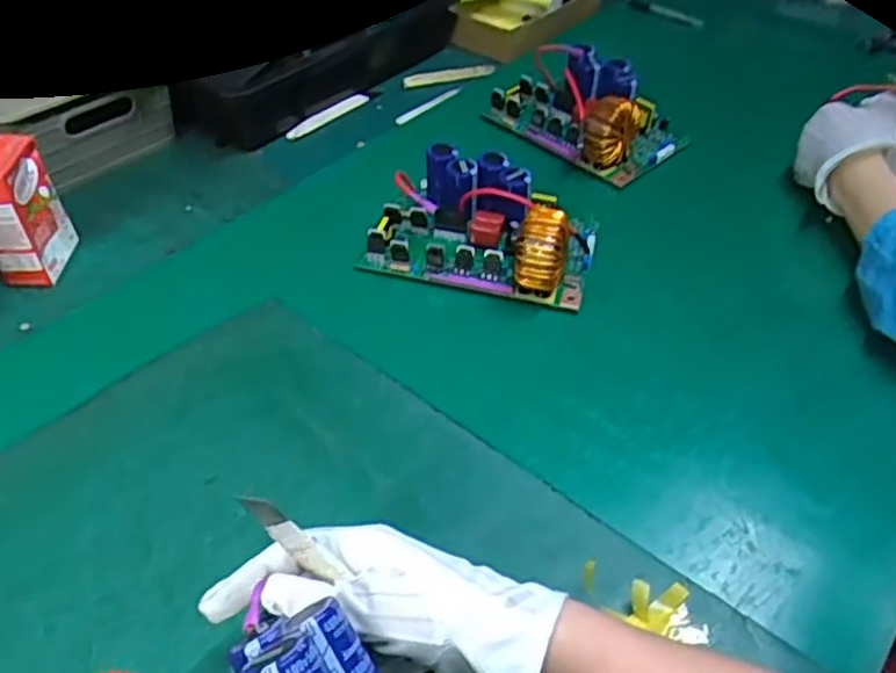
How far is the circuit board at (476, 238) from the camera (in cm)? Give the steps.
Edges: (383, 205), (595, 247)
True size ≈ 19.2 cm
Size in pixels = √((595 − 383)² + (247 − 205)²) = 216 px
Focal length ≈ 730 px
Depth = focal length × true size / size in pixels = 730 × 19.2 / 216 = 64.9 cm
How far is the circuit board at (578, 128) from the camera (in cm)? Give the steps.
Edges: (522, 74), (675, 155)
True size ≈ 18.8 cm
Size in pixels = √((675 − 522)² + (155 − 74)²) = 173 px
Depth = focal length × true size / size in pixels = 730 × 18.8 / 173 = 79.3 cm
